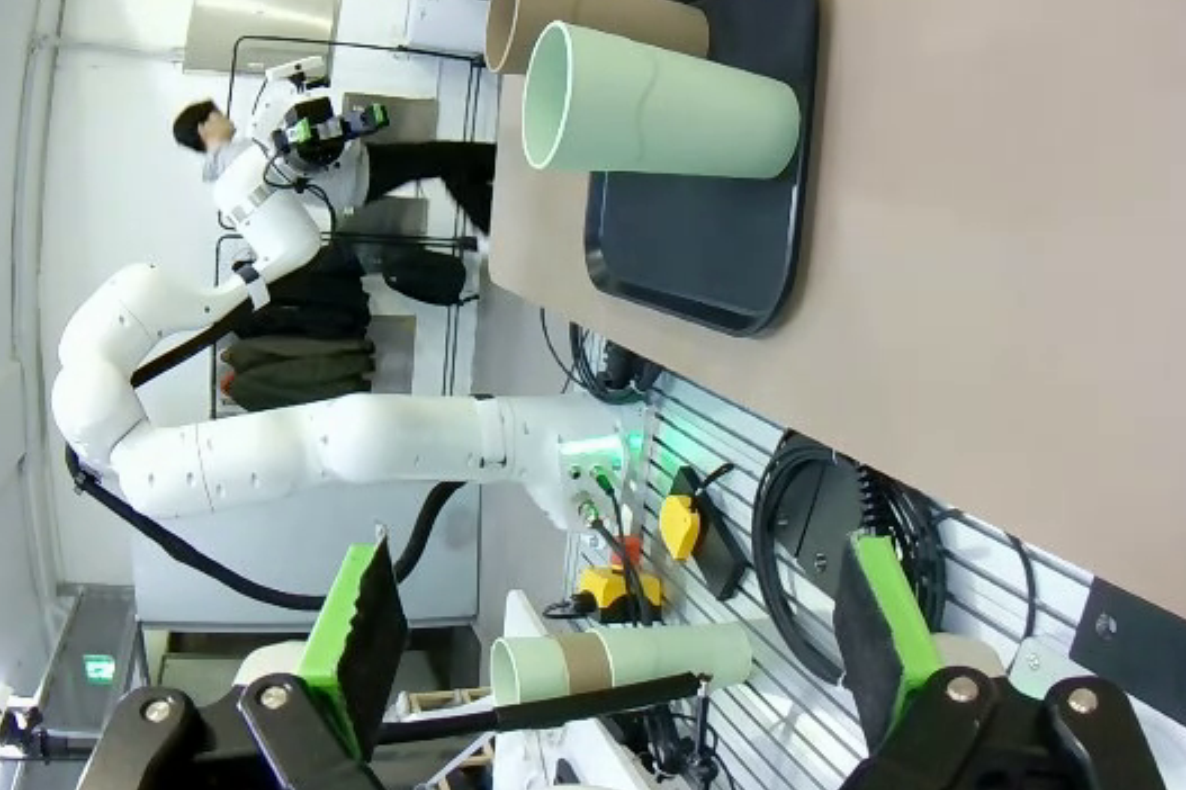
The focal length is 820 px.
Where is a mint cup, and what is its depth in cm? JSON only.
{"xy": [611, 104], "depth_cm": 43.4}
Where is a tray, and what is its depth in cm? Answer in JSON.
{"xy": [701, 250], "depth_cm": 61.0}
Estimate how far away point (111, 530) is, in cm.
392.9
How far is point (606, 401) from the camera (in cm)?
102.8
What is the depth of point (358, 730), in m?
0.11
